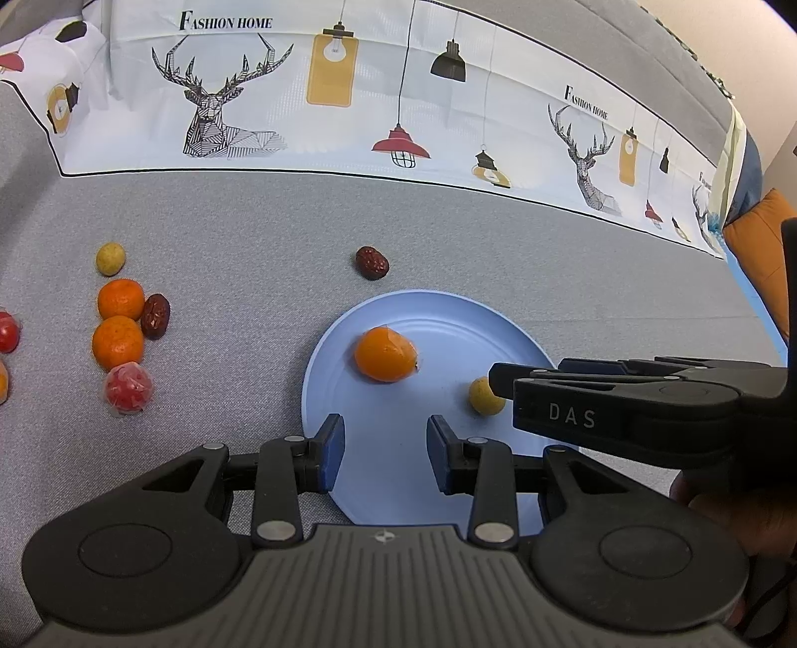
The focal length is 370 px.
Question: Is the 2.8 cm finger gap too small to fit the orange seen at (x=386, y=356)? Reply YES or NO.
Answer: YES

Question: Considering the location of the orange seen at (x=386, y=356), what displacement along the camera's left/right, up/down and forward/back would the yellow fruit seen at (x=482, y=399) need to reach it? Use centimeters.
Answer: 6.7 cm left, 3.1 cm up and 1.2 cm back

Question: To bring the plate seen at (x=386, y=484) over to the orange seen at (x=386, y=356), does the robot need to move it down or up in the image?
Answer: up

